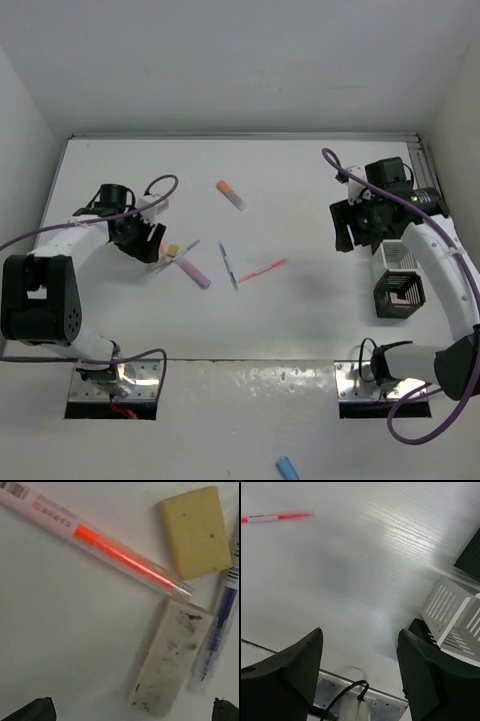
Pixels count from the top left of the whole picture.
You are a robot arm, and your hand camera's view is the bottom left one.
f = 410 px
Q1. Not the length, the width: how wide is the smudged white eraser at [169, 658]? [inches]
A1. 0.9 inches.

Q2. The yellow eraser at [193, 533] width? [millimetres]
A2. 24 millimetres.

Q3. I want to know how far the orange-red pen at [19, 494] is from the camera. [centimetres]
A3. 15.7 centimetres.

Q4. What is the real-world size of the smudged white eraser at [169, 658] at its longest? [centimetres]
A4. 5.6 centimetres.

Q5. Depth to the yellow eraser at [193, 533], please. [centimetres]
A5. 16.6 centimetres.

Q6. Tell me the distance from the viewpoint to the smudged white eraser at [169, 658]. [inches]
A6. 7.4 inches.

